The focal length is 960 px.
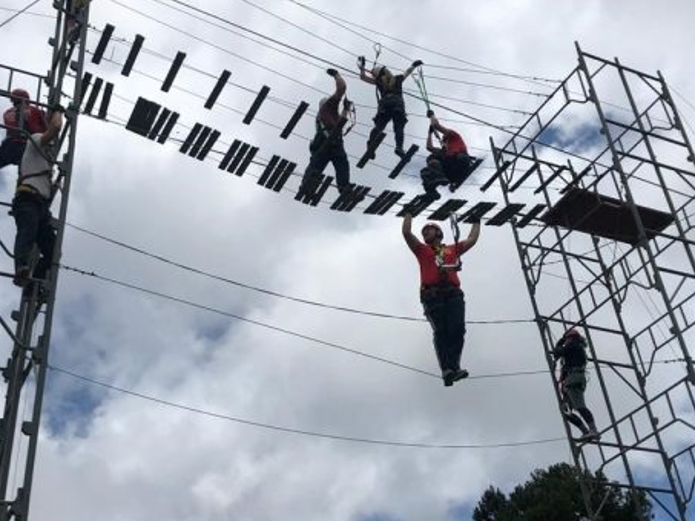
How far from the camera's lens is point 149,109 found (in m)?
10.1

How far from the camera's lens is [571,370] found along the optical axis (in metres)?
11.5

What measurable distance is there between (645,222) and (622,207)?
13.0 inches

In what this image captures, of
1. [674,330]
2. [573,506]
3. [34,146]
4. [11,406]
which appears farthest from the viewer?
[573,506]

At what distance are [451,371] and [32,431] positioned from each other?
5.63 meters

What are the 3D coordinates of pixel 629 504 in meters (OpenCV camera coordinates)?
(9.73, 8.43, 32.91)

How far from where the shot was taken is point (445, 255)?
34.4ft

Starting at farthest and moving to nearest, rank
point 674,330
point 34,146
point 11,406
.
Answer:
1. point 674,330
2. point 34,146
3. point 11,406

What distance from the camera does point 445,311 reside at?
1032 cm

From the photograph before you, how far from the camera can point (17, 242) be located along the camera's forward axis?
6939 mm

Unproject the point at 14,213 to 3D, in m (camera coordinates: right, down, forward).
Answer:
(-2.42, -0.34, 7.03)

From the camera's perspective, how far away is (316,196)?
1137 cm

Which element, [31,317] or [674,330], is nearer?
[31,317]

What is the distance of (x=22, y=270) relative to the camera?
6506mm

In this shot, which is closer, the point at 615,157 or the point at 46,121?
the point at 46,121

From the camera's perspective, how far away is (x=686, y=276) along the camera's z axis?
1009cm

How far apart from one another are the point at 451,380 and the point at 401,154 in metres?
3.21

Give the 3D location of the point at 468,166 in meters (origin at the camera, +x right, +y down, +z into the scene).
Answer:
(1.52, -1.18, 12.07)

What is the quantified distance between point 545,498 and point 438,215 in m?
24.9

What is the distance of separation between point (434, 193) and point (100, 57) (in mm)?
4143

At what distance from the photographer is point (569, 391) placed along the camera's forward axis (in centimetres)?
1136

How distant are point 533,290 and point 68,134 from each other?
670 centimetres

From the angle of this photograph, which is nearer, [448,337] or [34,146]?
[34,146]
